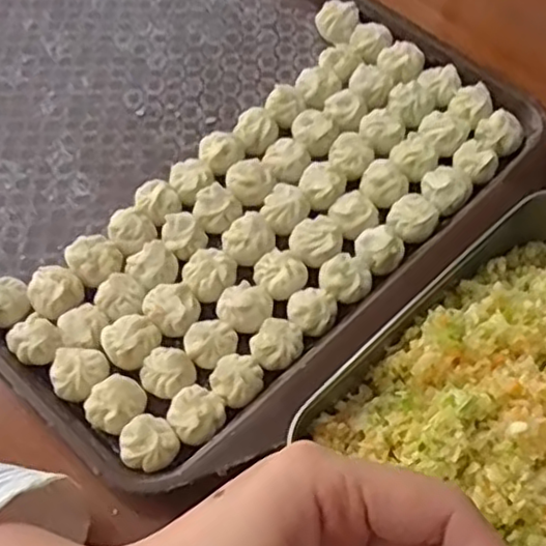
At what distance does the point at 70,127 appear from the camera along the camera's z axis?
0.41m

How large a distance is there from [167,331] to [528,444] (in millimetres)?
167

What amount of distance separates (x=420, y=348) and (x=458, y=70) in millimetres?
202

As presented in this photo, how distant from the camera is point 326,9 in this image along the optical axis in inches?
17.38

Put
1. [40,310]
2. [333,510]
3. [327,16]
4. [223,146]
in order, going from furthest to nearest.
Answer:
[327,16]
[223,146]
[40,310]
[333,510]

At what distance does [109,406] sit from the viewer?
291mm

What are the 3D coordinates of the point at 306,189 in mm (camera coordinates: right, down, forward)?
(17, -41, 364)

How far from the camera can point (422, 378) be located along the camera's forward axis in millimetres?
269

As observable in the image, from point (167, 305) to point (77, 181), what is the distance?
0.356ft

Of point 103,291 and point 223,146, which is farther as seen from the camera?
point 223,146

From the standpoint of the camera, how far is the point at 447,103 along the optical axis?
400 mm

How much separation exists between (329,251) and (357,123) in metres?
0.09

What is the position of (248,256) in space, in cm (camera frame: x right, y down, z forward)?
(-1.2, -0.6, 34.1)

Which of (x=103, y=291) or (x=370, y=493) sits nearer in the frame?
(x=370, y=493)

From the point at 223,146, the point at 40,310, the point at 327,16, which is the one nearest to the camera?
the point at 40,310

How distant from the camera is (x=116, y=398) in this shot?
29.2 cm

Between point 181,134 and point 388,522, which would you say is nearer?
point 388,522

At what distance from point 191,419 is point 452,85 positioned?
9.55 inches

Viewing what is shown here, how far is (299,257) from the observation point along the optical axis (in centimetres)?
33.8

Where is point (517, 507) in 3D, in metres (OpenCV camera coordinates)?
(0.084, 0.080, 0.222)

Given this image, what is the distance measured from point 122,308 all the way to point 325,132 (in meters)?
0.14

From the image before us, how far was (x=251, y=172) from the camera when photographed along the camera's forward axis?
0.36m

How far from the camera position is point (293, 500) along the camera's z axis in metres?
0.18
